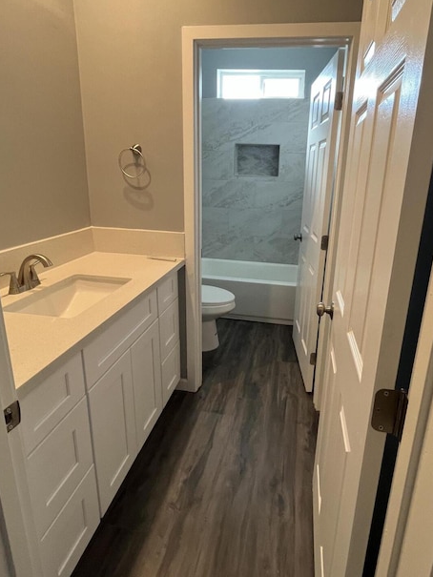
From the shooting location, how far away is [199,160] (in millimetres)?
1898

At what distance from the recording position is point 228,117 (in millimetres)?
3370

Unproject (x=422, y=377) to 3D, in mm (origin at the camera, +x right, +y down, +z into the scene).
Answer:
(303, 128, 480)

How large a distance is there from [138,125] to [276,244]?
2145 millimetres

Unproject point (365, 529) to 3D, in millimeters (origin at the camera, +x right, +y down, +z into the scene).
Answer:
(306, 483, 702)

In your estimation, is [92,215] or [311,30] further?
[92,215]

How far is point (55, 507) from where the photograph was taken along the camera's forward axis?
44.6 inches

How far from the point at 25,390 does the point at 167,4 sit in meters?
1.83

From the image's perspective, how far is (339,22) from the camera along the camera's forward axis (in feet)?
4.67

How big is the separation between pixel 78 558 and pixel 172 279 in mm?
1189

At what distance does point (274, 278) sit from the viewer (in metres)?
3.59

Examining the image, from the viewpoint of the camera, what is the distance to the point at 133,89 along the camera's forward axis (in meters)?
1.80

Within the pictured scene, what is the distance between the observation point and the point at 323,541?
111 cm

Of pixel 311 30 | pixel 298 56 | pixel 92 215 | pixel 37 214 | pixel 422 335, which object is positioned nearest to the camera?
pixel 422 335

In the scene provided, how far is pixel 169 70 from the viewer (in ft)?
5.63

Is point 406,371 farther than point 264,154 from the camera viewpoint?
No

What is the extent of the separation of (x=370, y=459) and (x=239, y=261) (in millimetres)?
3225

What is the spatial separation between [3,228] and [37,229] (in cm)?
20

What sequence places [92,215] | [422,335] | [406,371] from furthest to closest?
[92,215] > [406,371] > [422,335]

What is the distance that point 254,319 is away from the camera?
3.25 metres

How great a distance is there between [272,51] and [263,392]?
10.4ft

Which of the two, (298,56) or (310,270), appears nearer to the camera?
(310,270)

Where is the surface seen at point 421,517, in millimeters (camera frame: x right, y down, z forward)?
(302, 332, 498)
